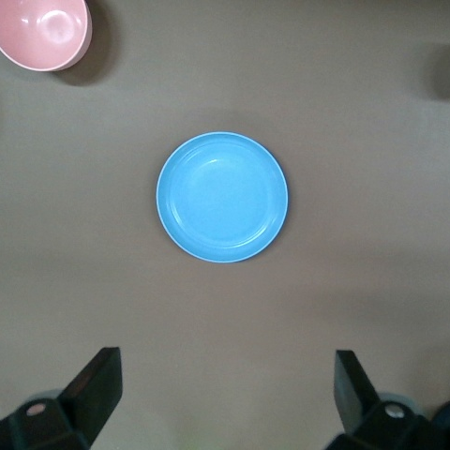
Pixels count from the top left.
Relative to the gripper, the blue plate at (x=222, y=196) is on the left.
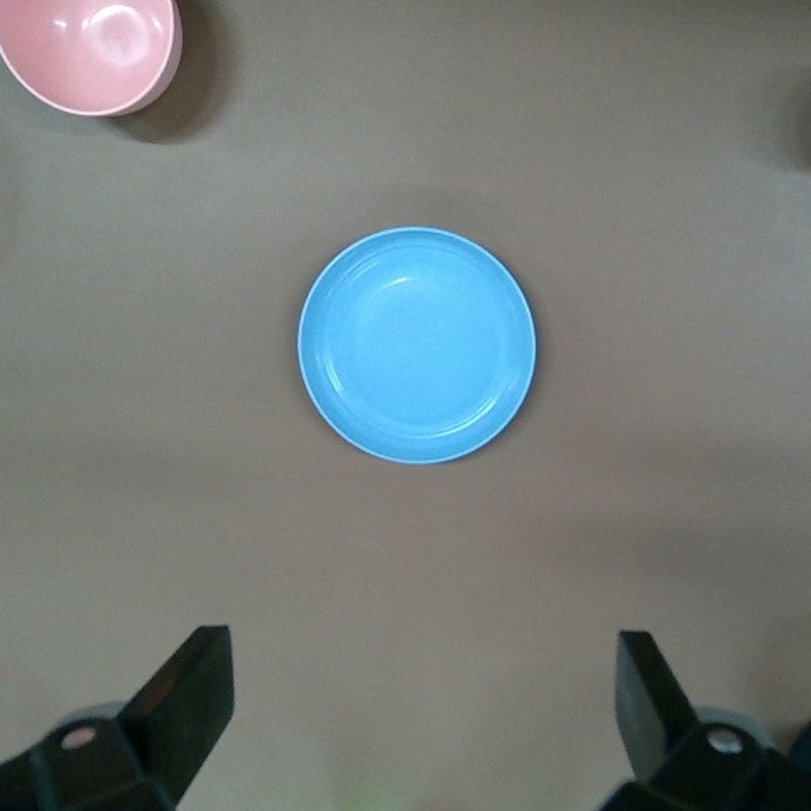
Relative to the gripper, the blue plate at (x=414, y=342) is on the left.
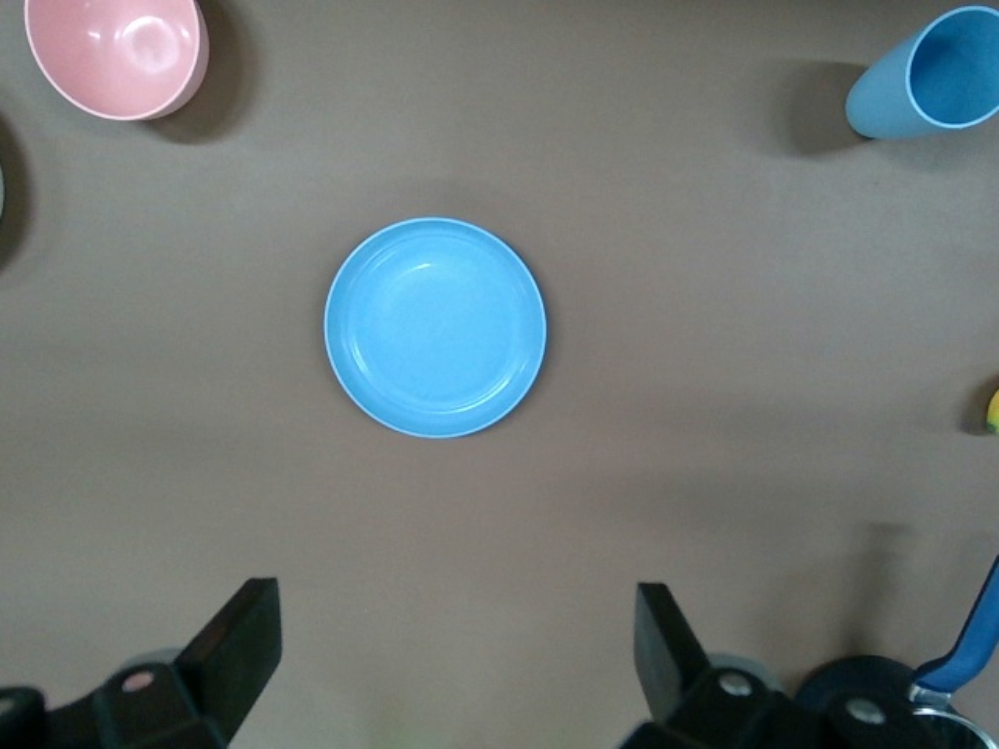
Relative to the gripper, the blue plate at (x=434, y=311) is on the left.
